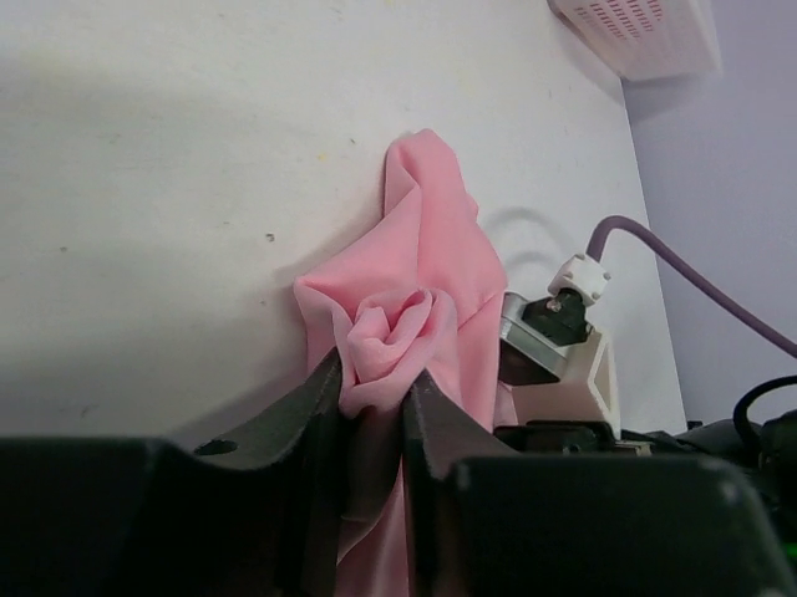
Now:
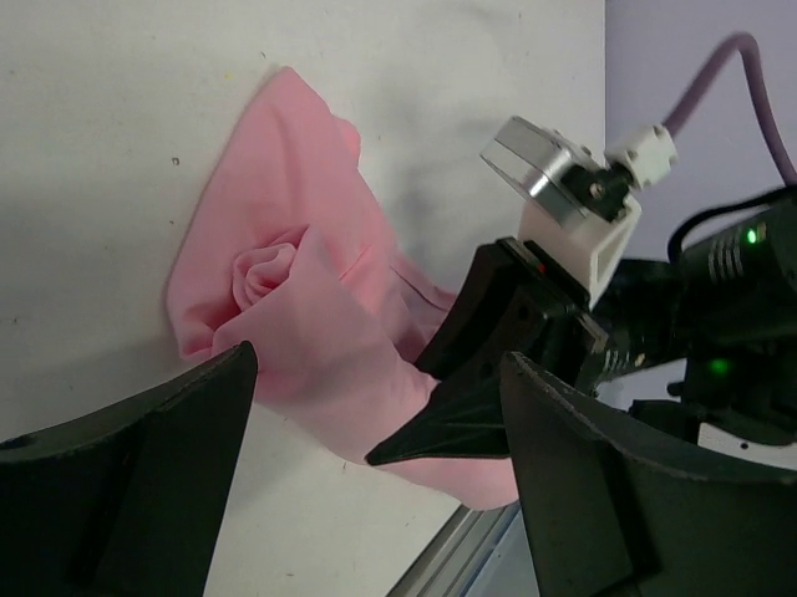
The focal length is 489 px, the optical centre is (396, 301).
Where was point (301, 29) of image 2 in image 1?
[386, 123]
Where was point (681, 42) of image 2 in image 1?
[709, 156]
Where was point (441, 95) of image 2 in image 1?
[510, 195]
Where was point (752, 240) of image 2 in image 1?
moved
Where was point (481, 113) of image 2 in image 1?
[546, 215]
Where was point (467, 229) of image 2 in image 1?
hidden
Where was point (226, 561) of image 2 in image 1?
out of view
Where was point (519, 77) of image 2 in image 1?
[573, 185]
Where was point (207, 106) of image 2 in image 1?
[302, 185]
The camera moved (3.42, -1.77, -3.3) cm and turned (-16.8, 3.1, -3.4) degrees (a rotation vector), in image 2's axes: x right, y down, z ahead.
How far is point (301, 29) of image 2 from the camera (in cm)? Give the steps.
Same point in image 1: (386, 123)
Lens distortion: small
Corrected for the turn = (386, 123) rotated by (16.8, -3.1, 3.4) degrees = (372, -67)
Parallax in y = -67 − 29 = -96 px
Pixels from centre = -67 − 301 = -368 px
Depth = (focal length × move down − pixels from centre × move ahead) / parallax = (489 × (-1.77) − (-368) × (-3.3)) / (-96) = (-865.53 − 1214.4) / (-96) = -2079.93 / (-96) = 21.7 cm
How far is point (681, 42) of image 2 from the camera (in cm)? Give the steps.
Same point in image 1: (709, 156)
Lens distortion: small
Corrected for the turn = (709, 156) rotated by (16.8, -3.1, 3.4) degrees = (725, 10)
Parallax in x = 725 − 681 = 44 px
Pixels from centre = 725 − 396 = 329 px
Depth = (focal length × move right − pixels from centre × move ahead) / parallax = (489 × 3.42 − 329 × (-3.3)) / 44 = (1672.38 − (-1085.7)) / 44 = 2758.08 / 44 = 62.7 cm
